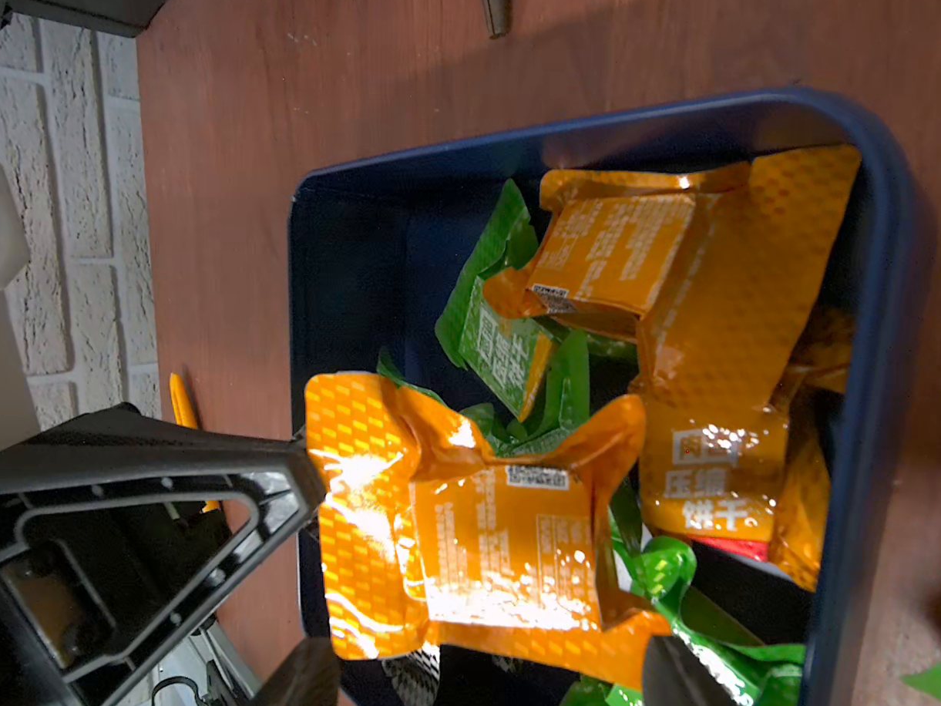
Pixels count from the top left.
What lateral and vertical jog brings the TCP onto the line toward the orange packet at (499, 547)?
0.1cm left; 0.3cm up.

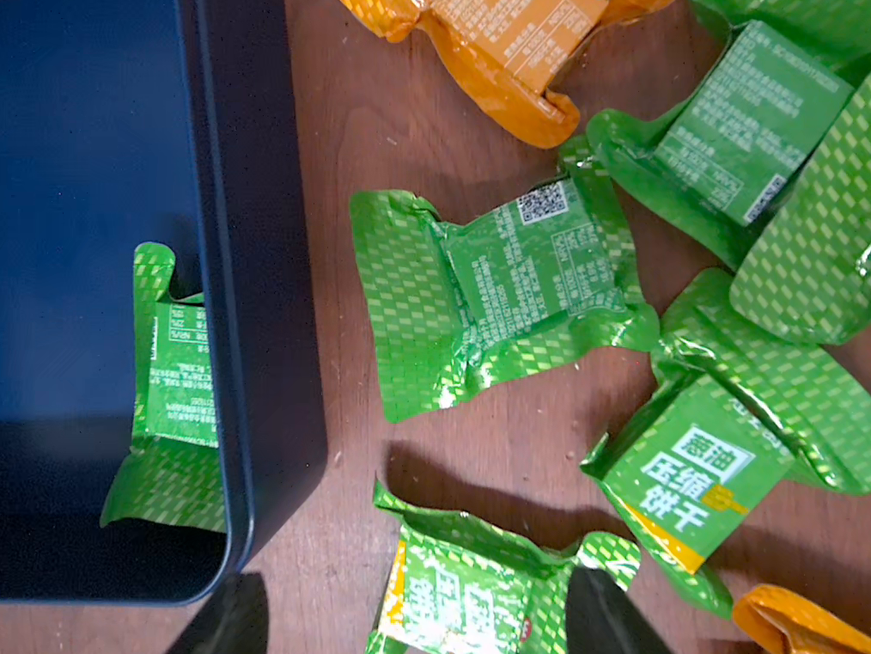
What lateral and vertical jog brings the TCP onto the line toward the green packet at (462, 620)?
0.9cm right; 7.1cm down.

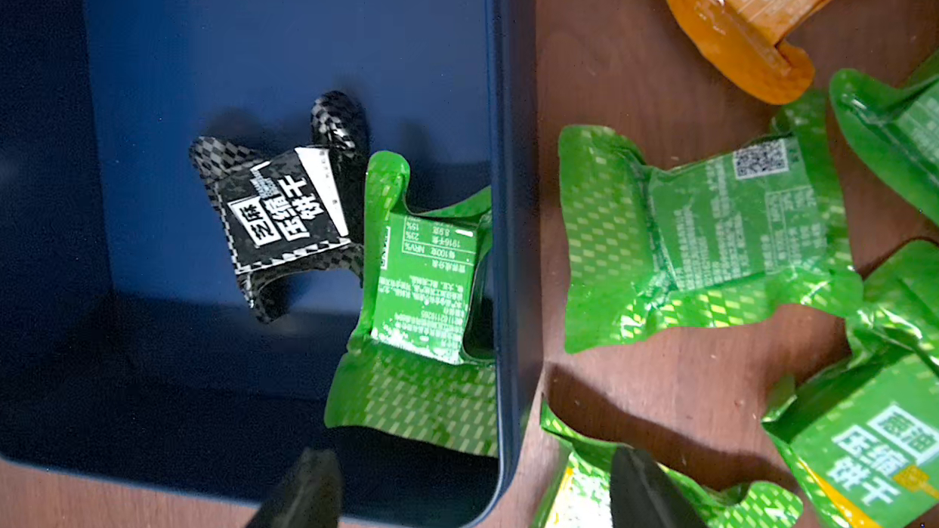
What lateral and vertical jog brings the TCP onto the line toward the black cookie packet at (284, 203)?
6.7cm left; 1.1cm up.

